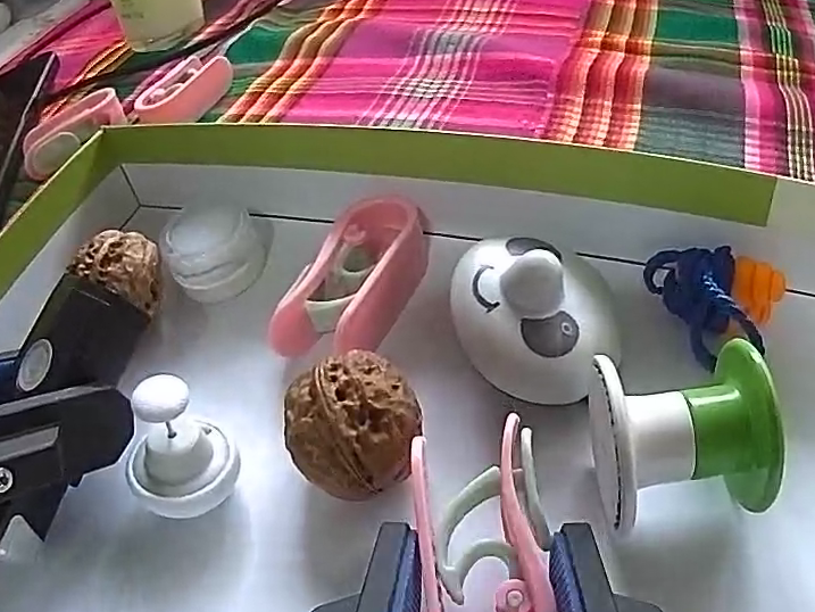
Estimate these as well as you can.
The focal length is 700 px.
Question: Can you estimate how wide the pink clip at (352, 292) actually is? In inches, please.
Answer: 1.0 in

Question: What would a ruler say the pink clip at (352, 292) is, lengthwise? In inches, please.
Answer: 1.7 in

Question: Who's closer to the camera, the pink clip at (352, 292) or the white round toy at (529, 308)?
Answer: The white round toy

